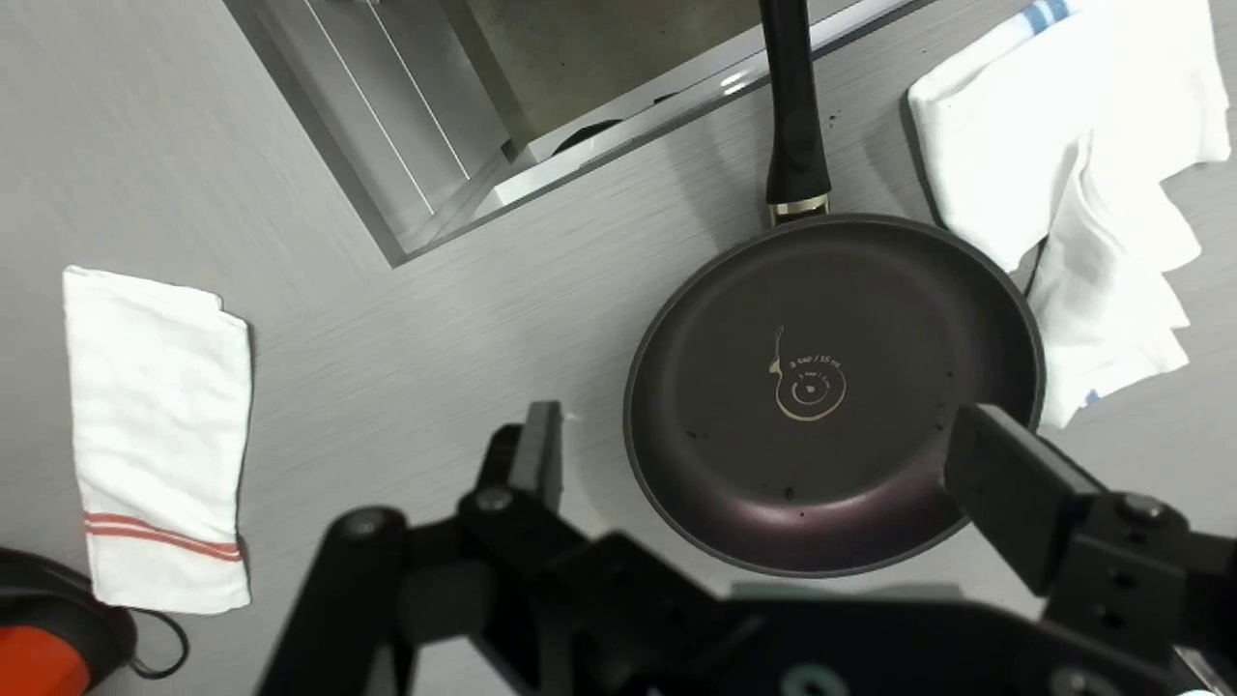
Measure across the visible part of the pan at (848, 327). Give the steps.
True size ≈ 26.9 cm
Edges: (711, 262), (1042, 379)
Size in pixels = √((1042 − 711)² + (379 − 262)²) = 351 px
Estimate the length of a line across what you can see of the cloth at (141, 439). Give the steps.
True size ≈ 15.7 cm
Edges: (74, 444), (246, 433)
Size in pixels = √((246 − 74)² + (444 − 433)²) = 172 px
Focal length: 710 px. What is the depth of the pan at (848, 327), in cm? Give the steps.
Depth = focal length × true size / size in pixels = 710 × 26.9 / 351 = 54.4 cm
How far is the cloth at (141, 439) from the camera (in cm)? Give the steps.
Depth = focal length × true size / size in pixels = 710 × 15.7 / 172 = 64.8 cm
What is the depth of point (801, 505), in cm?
64.5
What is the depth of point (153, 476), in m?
0.645
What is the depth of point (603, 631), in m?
0.087
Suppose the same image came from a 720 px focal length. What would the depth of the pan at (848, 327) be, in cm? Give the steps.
Depth = focal length × true size / size in pixels = 720 × 26.9 / 351 = 55.2 cm
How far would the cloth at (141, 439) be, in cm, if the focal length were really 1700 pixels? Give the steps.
Depth = focal length × true size / size in pixels = 1700 × 15.7 / 172 = 155.2 cm
